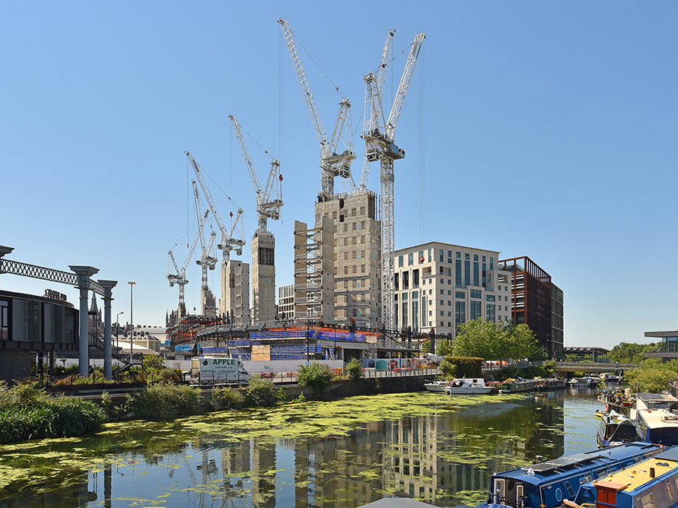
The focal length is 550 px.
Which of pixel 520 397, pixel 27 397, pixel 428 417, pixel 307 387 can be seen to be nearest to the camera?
pixel 27 397

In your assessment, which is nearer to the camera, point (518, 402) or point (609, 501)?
point (609, 501)

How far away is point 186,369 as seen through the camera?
7882 cm

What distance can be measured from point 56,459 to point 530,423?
37562 mm

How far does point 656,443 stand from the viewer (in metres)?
27.0

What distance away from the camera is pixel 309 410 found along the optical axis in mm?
53948

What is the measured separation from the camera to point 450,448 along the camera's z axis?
118 feet

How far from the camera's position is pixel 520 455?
109 ft

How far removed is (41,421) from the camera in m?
37.1

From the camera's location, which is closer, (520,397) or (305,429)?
(305,429)

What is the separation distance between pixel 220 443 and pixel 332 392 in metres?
31.3

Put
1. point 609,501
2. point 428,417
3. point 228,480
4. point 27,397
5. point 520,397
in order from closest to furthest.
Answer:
point 609,501 → point 228,480 → point 27,397 → point 428,417 → point 520,397

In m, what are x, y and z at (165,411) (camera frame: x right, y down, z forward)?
(-14.56, 13.28, 46.49)

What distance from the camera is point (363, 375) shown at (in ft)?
239

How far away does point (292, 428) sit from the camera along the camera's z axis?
4233cm

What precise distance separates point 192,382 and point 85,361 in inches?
402

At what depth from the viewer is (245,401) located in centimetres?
5401

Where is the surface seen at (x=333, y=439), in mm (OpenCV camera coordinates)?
(-365, 12906, 38347)

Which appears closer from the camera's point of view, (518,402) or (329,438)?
(329,438)

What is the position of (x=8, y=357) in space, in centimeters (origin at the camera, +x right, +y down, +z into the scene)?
(-3545, 1118, 5971)

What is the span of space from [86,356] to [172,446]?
22.9 metres

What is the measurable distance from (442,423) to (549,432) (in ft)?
29.0

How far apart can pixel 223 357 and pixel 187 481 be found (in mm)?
34622
